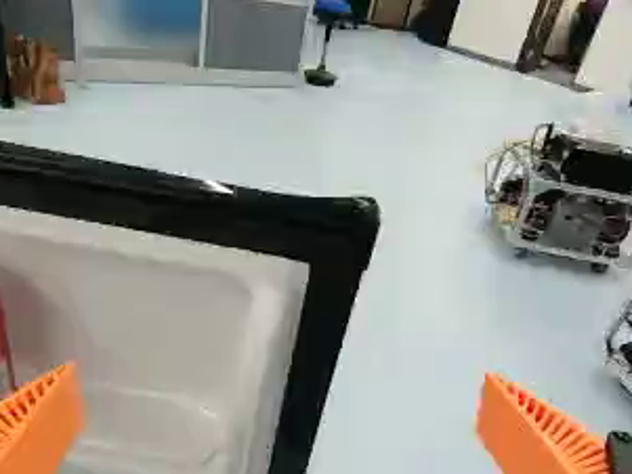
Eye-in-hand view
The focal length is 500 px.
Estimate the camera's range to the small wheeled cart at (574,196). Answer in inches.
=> ~80.6 inches
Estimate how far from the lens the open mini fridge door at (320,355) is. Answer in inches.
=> ~12.7 inches
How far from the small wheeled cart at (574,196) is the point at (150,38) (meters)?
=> ~2.818 meters
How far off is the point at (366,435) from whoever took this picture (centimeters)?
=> ~115.3 centimeters
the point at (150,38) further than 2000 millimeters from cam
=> yes
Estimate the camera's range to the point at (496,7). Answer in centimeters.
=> ~756.9 centimeters
